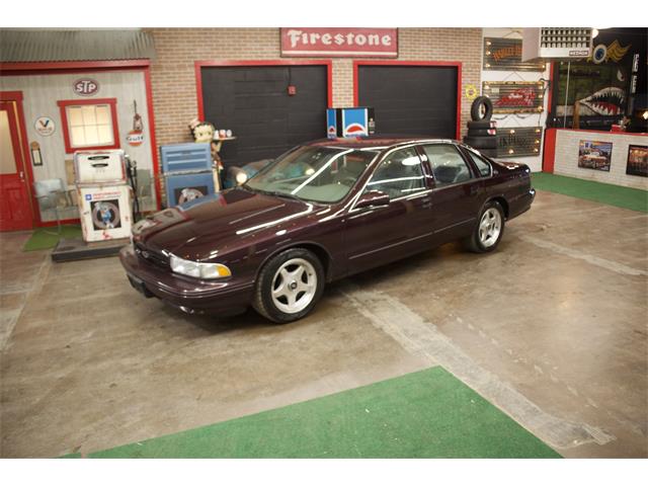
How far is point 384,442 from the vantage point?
3.02m

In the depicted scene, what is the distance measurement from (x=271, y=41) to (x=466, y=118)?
16.3 feet

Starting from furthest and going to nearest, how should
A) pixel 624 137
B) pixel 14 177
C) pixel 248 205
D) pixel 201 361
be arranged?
pixel 624 137, pixel 14 177, pixel 248 205, pixel 201 361

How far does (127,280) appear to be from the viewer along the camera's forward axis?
5.93m

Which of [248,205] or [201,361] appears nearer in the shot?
[201,361]

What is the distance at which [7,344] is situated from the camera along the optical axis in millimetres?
4430

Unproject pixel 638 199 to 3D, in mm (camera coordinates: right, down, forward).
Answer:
(5698, -780, 9484)

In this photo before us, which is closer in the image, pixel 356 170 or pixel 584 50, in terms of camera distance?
pixel 356 170

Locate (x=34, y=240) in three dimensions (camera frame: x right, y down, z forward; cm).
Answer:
(-440, -4, 796)

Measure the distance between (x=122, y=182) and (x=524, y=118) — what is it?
383 inches

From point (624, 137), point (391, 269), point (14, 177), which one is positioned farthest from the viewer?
point (624, 137)

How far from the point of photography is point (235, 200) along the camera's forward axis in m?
5.21

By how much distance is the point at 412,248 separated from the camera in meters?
5.52

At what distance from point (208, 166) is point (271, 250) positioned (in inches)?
182

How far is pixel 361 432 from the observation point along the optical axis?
3.11m

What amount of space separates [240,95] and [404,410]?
791cm

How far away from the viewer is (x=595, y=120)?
14.0 metres

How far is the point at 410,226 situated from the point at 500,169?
181 cm

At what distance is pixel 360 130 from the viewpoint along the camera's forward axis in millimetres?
10227

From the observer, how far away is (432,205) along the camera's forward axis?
5535mm

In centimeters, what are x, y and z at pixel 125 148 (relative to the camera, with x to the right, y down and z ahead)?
(-344, -164, 904)

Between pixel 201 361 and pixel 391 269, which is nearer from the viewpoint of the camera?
pixel 201 361

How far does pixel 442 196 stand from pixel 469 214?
56 centimetres
